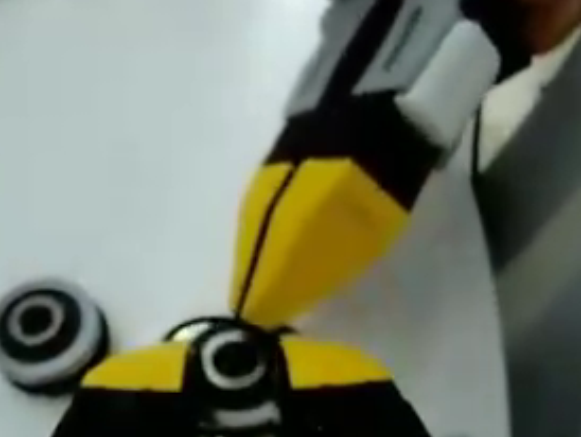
Q1. Measured from the camera, is point (x=194, y=298) farther than point (x=60, y=128)? Yes or no?
A1. no

Q2. In terms of depth, which comes first from the camera: point (x=454, y=236) or point (x=289, y=276)?
A2. point (x=289, y=276)

Q3. What distance is point (x=469, y=285) from the camera at? A rough figure will do. Spell it out.
A3. one hundred seventy-one millimetres

Q4. Estimate depth: point (x=293, y=257). A rough figure will do. Spell it out.
A4. one hundred eleven millimetres

Q5. What's the straight distance from point (x=454, y=236) over to point (x=194, y=298)? A rough figure will do. Spell it out.
A5. one hundred thirteen millimetres

Q6. What's the distance from my viewpoint to point (x=215, y=56)? A rough figure will do. Spell it out.
A6. three hundred fourteen millimetres

Q7. Can you measure point (x=215, y=56) to point (x=293, y=257)? A rough figure will do. Spell it out.
A7. two hundred forty-seven millimetres

